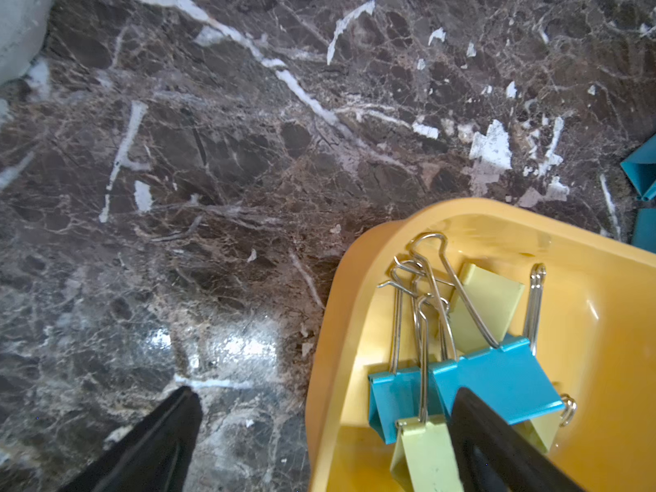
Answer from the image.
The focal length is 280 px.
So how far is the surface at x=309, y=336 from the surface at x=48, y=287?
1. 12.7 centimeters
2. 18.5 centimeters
1. 12.7 centimeters
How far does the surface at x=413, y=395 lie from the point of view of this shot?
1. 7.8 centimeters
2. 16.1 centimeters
2. 16.1 centimeters
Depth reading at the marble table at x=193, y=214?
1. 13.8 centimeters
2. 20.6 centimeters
1. 13.8 centimeters
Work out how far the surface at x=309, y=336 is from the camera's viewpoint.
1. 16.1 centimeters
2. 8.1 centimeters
1. 16.1 centimeters
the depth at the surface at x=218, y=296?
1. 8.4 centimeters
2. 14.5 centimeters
2. 14.5 centimeters
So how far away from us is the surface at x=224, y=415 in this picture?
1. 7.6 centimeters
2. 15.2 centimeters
2. 15.2 centimeters
